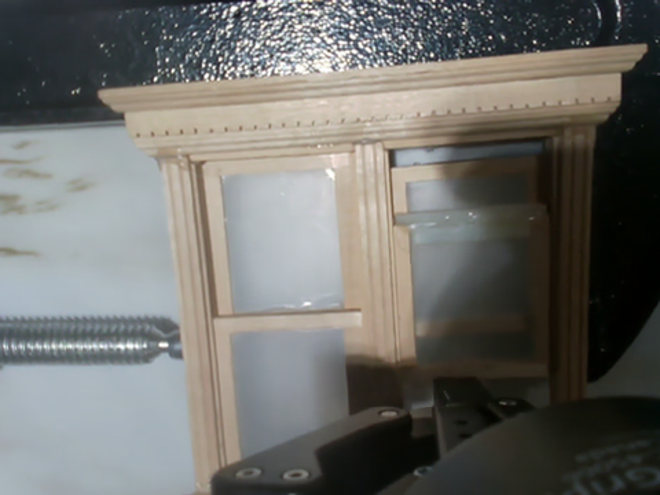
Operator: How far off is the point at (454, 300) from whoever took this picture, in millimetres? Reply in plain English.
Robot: Measured from the camera, the point at (454, 300) is 208 mm away.
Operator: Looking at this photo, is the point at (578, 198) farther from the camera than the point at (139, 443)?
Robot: No.
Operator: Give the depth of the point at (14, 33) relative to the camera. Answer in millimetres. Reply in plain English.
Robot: From where the picture was taken, the point at (14, 33) is about 213 mm away.
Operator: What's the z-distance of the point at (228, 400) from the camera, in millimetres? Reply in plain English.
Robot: The distance between the camera and the point at (228, 400) comes out to 223 mm.
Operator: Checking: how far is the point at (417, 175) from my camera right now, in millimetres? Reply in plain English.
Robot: The photo places the point at (417, 175) at a depth of 203 mm.
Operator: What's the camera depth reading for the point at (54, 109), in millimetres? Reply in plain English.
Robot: Seen from the camera, the point at (54, 109) lies at a depth of 216 mm.
